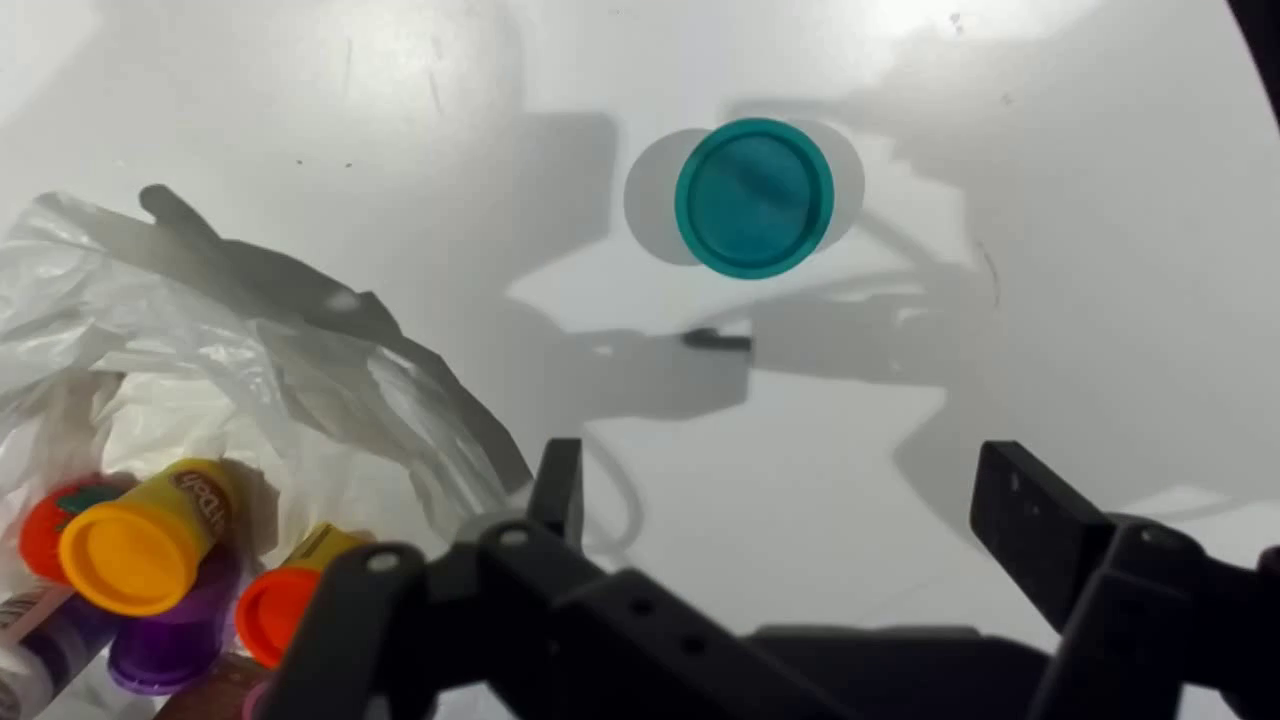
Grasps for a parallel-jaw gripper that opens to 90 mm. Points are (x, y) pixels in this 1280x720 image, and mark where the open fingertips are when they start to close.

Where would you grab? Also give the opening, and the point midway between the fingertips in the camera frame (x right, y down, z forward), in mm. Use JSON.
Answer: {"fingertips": [[663, 248], [833, 125]], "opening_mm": 72, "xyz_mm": [36, -63, 261]}

